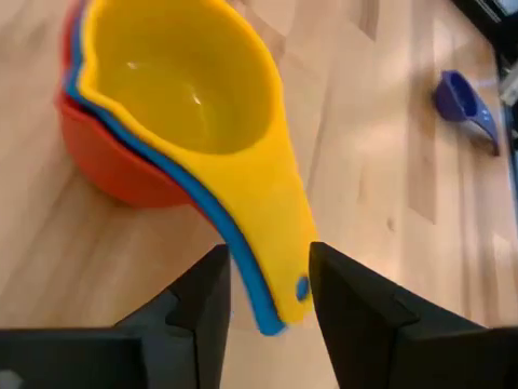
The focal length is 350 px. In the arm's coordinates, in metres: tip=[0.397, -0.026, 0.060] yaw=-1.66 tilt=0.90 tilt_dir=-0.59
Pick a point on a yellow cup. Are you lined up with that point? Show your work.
Yellow cup: at (180, 80)
Going straight down, the gripper lands at: (252, 265)
Gap right in the picture: about -0.023 m
Gap up in the picture: about 0.087 m
Picture right, in the arm's axes = (cos(yaw), sin(yaw)) = (cos(-1.66), sin(-1.66)) = (-0.089, -0.996)
Picture up, in the arm's axes = (-sin(yaw), cos(yaw)) = (0.996, -0.089)
Move = gap right * picture right + gap up * picture up = -0.023 * (-0.089, -0.996) + 0.087 * (0.996, -0.089) = (0.089, 0.015) m
New position = tip + move = (0.397, -0.026) + (0.089, 0.015) = (0.486, -0.011) m
Distance to move = sqrt(0.089^2 + 0.015^2) = 0.090 m
Lined up (within 0.02 m)? 0.090 >= 0.02, so no
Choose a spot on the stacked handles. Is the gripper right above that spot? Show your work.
Stacked handles: at (283, 259)
Going straight down, the gripper lands at: (252, 265)
Gap right in the picture: about 0.014 m
Gap up in the picture: about 0.004 m
Picture right, in the arm's axes = (cos(yaw), sin(yaw)) = (cos(-1.66), sin(-1.66)) = (-0.089, -0.996)
Picture up, in the arm's axes = (-sin(yaw), cos(yaw)) = (0.996, -0.089)
Move = gap right * picture right + gap up * picture up = 0.014 * (-0.089, -0.996) + 0.004 * (0.996, -0.089) = (0.003, -0.014) m
New position = tip + move = (0.397, -0.026) + (0.003, -0.014) = (0.400, -0.040) m
Distance to move = sqrt(0.003^2 + (-0.014)^2) = 0.014 m
Lined up (within 0.02 m)? 0.014 < 0.02, so yes
